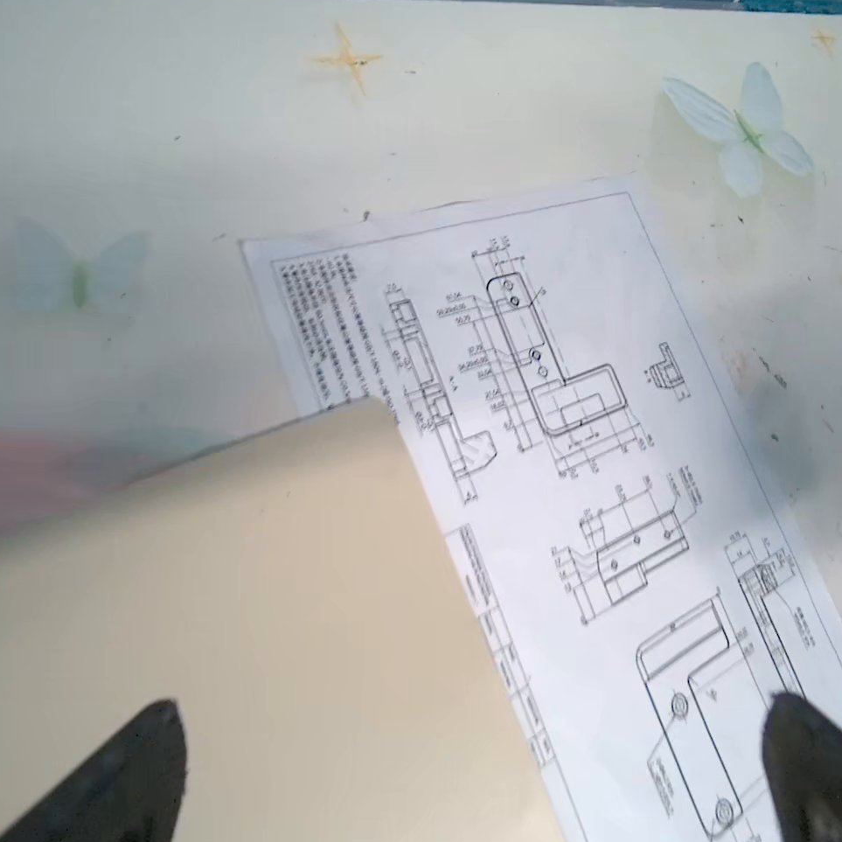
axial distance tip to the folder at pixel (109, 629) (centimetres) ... 6.6
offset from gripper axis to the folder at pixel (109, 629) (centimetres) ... left 10.7, then down 5.4
